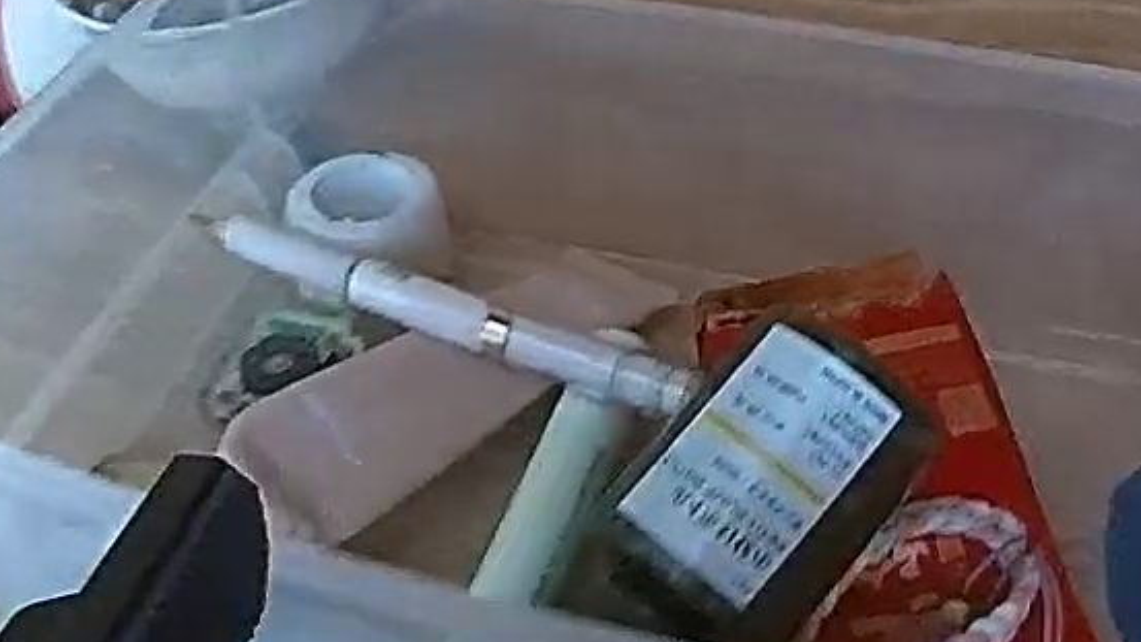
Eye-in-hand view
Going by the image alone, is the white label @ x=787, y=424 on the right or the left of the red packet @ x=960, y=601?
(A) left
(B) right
(A)

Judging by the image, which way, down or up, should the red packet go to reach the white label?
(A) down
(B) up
(B)

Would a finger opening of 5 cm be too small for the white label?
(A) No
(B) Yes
(A)

